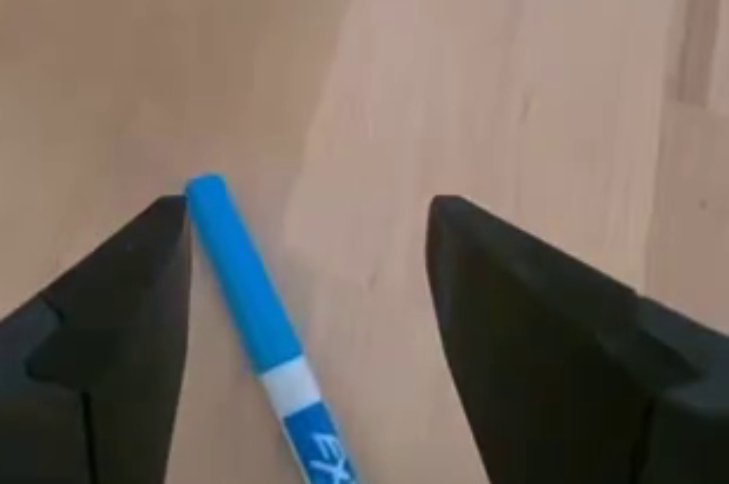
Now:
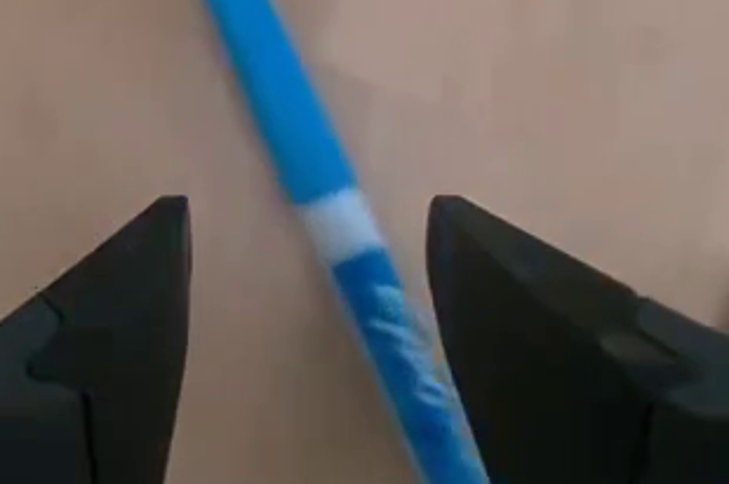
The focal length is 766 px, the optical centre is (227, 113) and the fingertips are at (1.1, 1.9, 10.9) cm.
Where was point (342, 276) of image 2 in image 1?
[291, 427]
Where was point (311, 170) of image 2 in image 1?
[269, 343]
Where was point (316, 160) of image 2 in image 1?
[273, 335]
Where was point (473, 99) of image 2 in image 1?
[393, 282]
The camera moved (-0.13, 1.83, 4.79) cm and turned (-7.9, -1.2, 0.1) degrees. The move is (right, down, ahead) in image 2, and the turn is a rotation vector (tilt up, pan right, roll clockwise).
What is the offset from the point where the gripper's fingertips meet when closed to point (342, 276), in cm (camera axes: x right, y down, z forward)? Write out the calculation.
Match in image 1: (291, 427)
Lens distortion: small
Without the rotation = (291, 427) rotated by (7.9, 1.2, -0.1) degrees = (304, 310)
Parallax in x = 304 - 342 = -38 px
Pixels from centre = 304 - 227 = 77 px
Depth = (focal length * move right - pixels from centre * move ahead) / parallax = (766 * (-0.13) - 77 * 4.79) / (-38) = (-99.58 - 368.83) / (-38) = -468.41 / (-38) = 12.3 cm
Right of the camera = (x - centre x) * depth / focal length = (342 - 227) * 12.3 / 766 = 1.8 cm
Down from the camera = (y - centre y) * depth / focal length = (276 - 113) * 12.3 / 766 = 2.6 cm
Offset = (right, down, depth) - fingertips = (1.8, 2.6, 12.3) - (1.1, 1.9, 10.9) = (0.7, 0.7, 1.4) cm
If I closed now, would that point be between the fingertips? maybe
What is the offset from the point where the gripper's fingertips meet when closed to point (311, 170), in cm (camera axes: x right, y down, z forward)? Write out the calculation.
Match in image 1: (269, 343)
Lens distortion: small
Without the rotation = (269, 343) rotated by (7.9, 1.2, -0.1) degrees = (284, 232)
Parallax in y = 232 - 170 = 62 px
Pixels from centre = 232 - 113 = 119 px
Depth = (focal length * move down - pixels from centre * move ahead) / parallax = (766 * 1.83 - 119 * 4.79) / 62 = (1401.78 - 570.01) / 62 = 831.77 / 62 = 13.4 cm
Right of the camera = (x - centre x) * depth / focal length = (311 - 227) * 13.4 / 766 = 1.5 cm
Down from the camera = (y - centre y) * depth / focal length = (170 - 113) * 13.4 / 766 = 1.0 cm
Offset = (right, down, depth) - fingertips = (1.5, 1.0, 13.4) - (1.1, 1.9, 10.9) = (0.4, -0.9, 2.5) cm
If I closed now, would that point be between the fingertips? no
